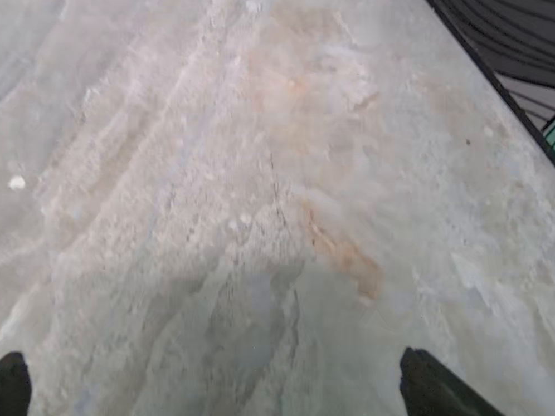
Q1. Which of the point at x=98, y=376 and the point at x=282, y=150 is at the front, depth-wise?
(1) the point at x=282, y=150
(2) the point at x=98, y=376
A1. 2

Q2. What distance is the point at x=189, y=289 from the camera at?
(1) 17.2 cm
(2) 8.4 cm
(3) 4.1 cm
A2. 1

Q3. Check the photo: how much farther is the point at x=527, y=288 than the point at x=513, y=409?
(1) 1.8 cm
(2) 3.2 cm
A3. 2

Q4. between the point at x=352, y=234 and the point at x=211, y=369 which is further from camera
(1) the point at x=211, y=369
(2) the point at x=352, y=234
A4. 2

Q5. For the log: distance between the point at x=352, y=234 and the point at x=98, y=376?
(1) 20.5 cm
(2) 13.2 cm
A5. 2

